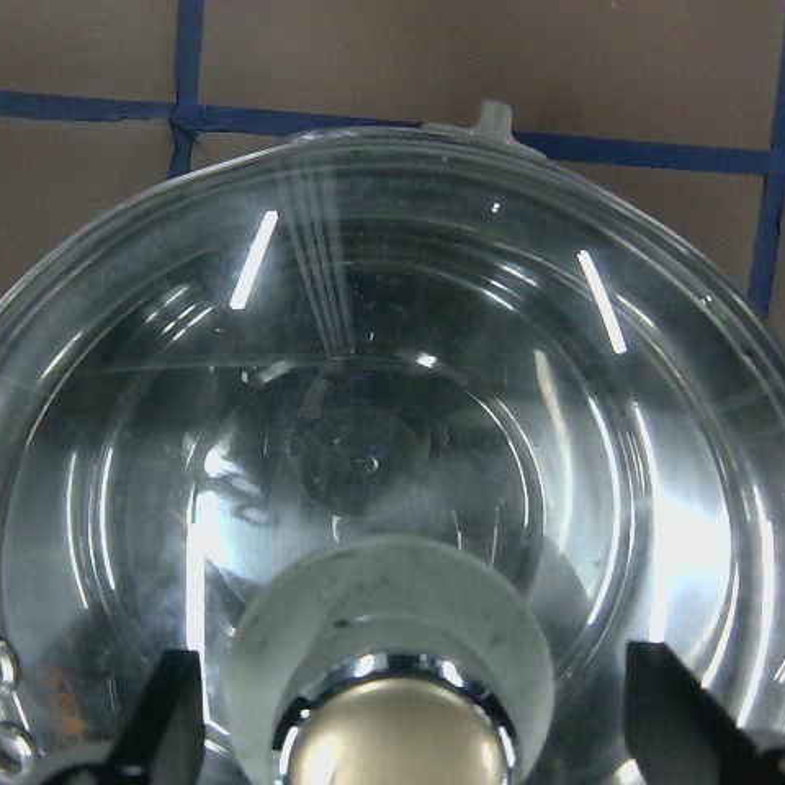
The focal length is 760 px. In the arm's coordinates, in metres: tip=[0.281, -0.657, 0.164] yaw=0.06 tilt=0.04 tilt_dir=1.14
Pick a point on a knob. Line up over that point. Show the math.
Knob: at (391, 726)
Spot straight below the gripper: (410, 668)
Offset right in the image: about -0.006 m
Offset up in the image: about 0.004 m
Image right, in the arm's axes = (cos(yaw), sin(yaw)) = (cos(0.06), sin(0.06)) = (0.998, 0.060)
Image up, in the arm's axes = (-sin(yaw), cos(yaw)) = (-0.060, 0.998)
Move = offset right * image right + offset up * image up = -0.006 * (0.998, 0.060) + 0.004 * (-0.060, 0.998) = (-0.006, 0.004) m
New position = tip + move = (0.281, -0.657) + (-0.006, 0.004) = (0.275, -0.653) m
Length of the move = sqrt((-0.006)^2 + 0.004^2) = 0.007 m
Lined up to begin with (within 0.02 m)? 0.007 < 0.02, so yes
